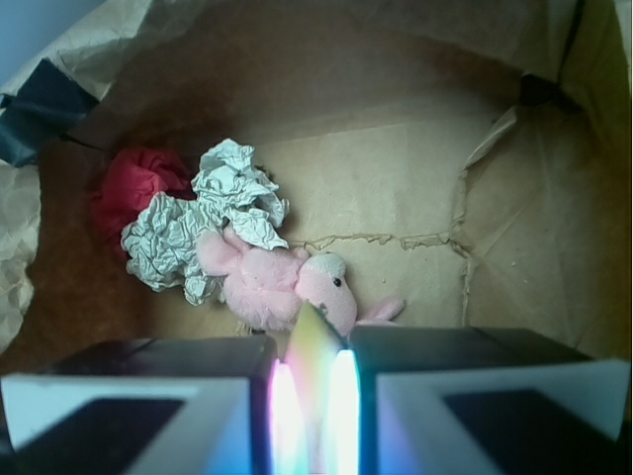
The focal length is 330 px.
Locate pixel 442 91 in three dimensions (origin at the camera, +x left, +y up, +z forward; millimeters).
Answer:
(-76, 81, 170)

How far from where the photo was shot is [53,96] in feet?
0.35

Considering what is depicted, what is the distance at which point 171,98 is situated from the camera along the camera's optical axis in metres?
0.17

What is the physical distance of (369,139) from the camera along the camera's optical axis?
182mm

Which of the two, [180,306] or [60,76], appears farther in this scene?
[180,306]

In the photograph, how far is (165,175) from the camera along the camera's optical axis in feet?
0.53

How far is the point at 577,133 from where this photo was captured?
144 millimetres

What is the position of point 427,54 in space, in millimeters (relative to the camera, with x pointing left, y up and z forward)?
(-62, 92, 154)

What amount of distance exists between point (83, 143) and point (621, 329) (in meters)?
0.28

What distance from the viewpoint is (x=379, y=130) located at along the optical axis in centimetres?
18.1

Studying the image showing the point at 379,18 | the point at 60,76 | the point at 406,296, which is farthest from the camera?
the point at 406,296

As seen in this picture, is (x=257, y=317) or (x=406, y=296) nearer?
(x=257, y=317)

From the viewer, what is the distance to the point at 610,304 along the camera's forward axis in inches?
5.59

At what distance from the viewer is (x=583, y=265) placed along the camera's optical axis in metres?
0.15

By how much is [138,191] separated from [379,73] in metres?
0.13

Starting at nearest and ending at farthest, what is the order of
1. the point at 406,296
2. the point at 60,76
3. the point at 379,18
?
the point at 60,76, the point at 379,18, the point at 406,296

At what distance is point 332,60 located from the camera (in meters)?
0.16

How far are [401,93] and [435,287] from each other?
10.6 cm

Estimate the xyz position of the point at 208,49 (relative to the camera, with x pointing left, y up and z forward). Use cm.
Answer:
(4.4, 9.0, 14.9)

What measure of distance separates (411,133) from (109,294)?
18.7 cm

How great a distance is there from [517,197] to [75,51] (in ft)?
0.66
